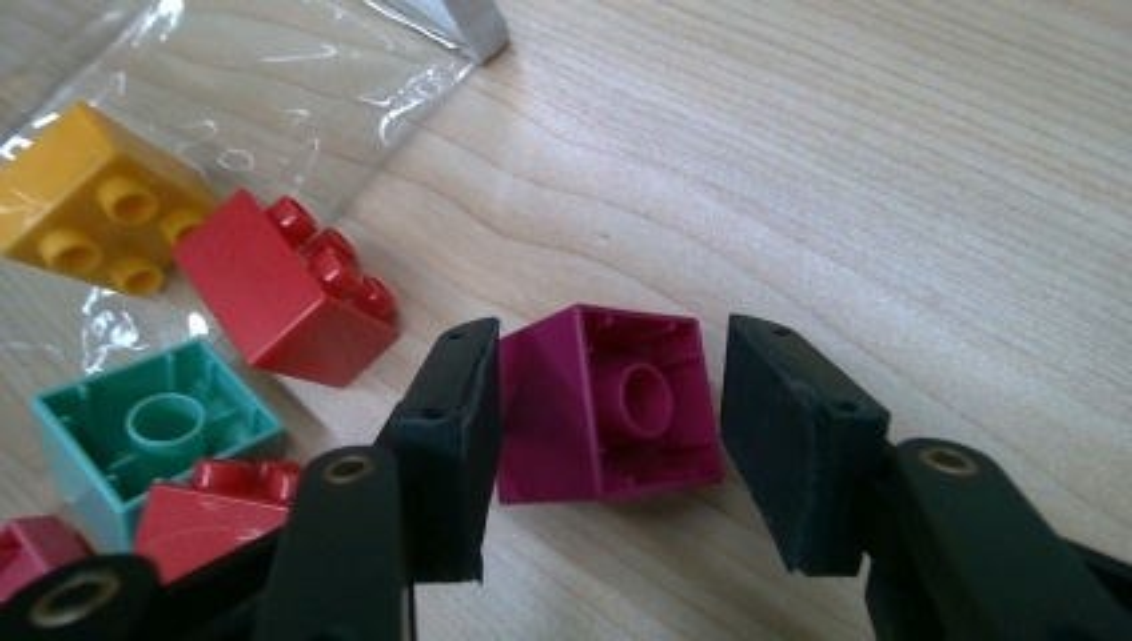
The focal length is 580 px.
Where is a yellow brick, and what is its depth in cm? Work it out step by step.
Position in the image: (105, 198)
Edges: (57, 270), (139, 136)
Apparent size = sqrt((139 - 57)^2 + (270 - 136)^2) = 157 px
Actual size: about 3.4 cm
Distance from the camera = focal length * actual size / apparent size = 580 * 3.4 / 157 = 12.6 cm
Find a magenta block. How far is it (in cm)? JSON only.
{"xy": [610, 436], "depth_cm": 8.9}
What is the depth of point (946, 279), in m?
0.116
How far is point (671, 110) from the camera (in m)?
0.134
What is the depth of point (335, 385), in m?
0.128
